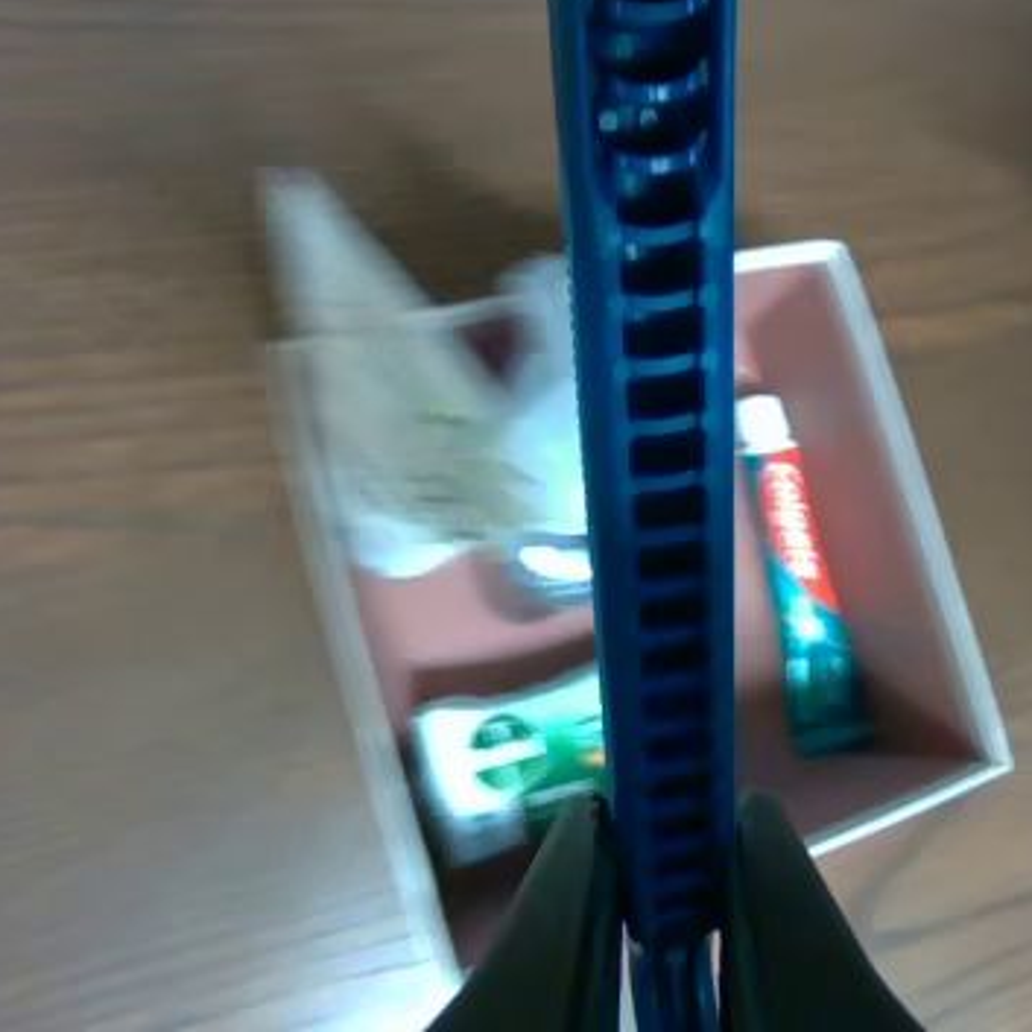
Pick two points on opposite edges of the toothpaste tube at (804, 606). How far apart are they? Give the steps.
Physical span ≈ 14.7 cm
Endpoints: (762, 394), (833, 750)
Apparent span = sqrt((833 - 762)^2 + (750 - 394)^2) = 363 px
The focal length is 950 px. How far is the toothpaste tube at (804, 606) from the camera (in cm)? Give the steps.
Depth = focal length * physical span / apparent span = 950 * 14.7 / 363 = 38.5 cm
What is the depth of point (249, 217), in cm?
36.7
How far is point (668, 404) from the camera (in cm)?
7.1
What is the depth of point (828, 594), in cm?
38.9
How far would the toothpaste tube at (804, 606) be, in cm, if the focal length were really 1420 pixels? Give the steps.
Depth = focal length * physical span / apparent span = 1420 * 14.7 / 363 = 57.5 cm
